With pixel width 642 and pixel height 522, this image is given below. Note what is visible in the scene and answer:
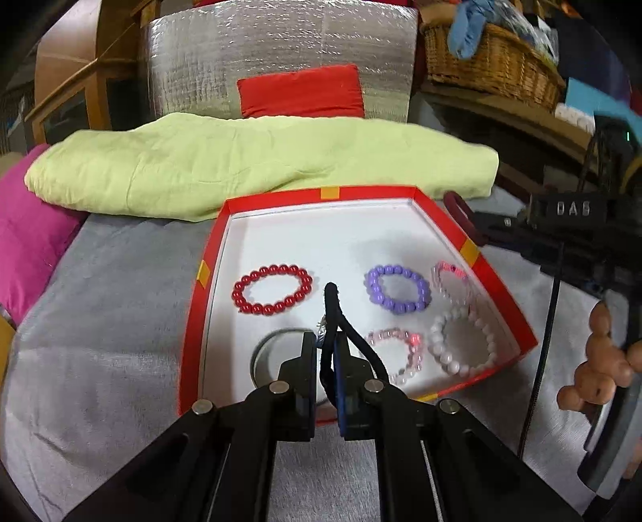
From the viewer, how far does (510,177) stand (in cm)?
61.8

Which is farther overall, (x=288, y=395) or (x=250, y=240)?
(x=250, y=240)

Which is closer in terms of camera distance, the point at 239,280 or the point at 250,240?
the point at 239,280

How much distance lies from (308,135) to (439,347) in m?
0.34

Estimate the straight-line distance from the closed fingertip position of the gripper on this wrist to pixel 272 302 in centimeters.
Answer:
8.4

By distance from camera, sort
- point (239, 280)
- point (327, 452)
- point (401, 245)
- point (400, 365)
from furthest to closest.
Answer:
point (401, 245) > point (239, 280) > point (400, 365) > point (327, 452)

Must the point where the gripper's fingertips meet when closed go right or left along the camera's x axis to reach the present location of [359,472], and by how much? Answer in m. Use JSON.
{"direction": "right", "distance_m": 0.024}

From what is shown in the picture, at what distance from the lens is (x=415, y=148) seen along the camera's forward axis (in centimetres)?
35.7

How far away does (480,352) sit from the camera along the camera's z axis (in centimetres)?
16.5

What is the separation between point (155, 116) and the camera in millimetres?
628

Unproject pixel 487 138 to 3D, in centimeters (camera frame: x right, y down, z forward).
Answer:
(68.1, -55.7, 71.3)

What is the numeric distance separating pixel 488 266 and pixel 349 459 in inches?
8.26

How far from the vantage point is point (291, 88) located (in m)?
0.63

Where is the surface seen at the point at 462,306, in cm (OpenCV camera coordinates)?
(13.0, 2.8, 19.6)

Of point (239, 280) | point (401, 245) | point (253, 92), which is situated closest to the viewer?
point (239, 280)

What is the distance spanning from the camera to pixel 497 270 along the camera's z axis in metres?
0.25

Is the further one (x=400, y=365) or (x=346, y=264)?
(x=346, y=264)

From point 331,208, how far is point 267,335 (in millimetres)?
200

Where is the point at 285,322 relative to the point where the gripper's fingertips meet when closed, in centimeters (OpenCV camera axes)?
(-2.7, 0.2, 5.9)

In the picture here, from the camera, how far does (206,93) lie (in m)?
0.63

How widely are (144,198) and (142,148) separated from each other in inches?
4.33

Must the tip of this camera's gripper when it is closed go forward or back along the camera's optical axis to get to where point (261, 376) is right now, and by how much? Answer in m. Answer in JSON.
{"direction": "forward", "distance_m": 0.024}

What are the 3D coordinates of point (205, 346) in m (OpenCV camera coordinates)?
(-0.089, 0.055, 0.170)

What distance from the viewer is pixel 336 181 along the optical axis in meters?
0.33

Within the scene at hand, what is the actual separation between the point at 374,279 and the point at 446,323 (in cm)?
7.5

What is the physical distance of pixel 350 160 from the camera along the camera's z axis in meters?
0.34

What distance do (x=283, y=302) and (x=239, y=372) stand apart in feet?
0.22
